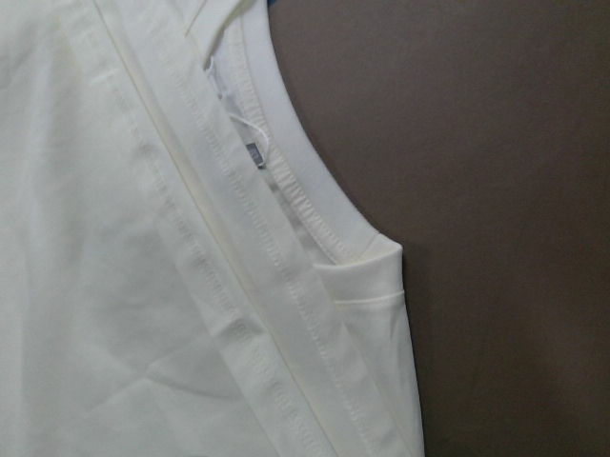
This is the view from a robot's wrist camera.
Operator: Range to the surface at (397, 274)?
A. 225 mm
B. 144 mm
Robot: A
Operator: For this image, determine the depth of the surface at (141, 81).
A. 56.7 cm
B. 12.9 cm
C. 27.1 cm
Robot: C
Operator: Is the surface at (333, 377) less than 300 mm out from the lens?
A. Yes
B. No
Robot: A
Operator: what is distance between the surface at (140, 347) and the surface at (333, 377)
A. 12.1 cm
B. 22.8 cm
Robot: A
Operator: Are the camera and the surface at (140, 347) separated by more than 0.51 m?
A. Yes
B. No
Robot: B
